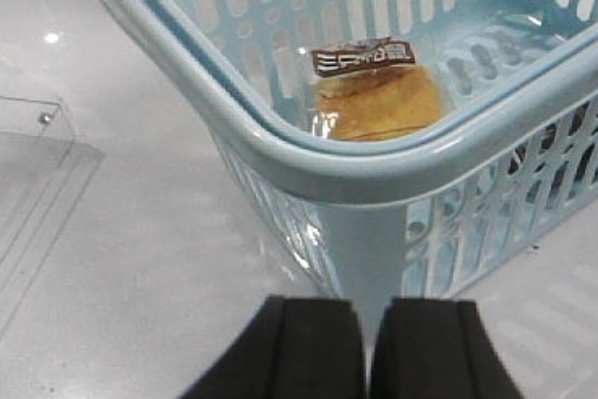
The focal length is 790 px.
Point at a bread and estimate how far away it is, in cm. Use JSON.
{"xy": [391, 102], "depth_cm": 47.2}
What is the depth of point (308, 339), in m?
0.10
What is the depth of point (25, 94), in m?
0.57
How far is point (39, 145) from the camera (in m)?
0.54
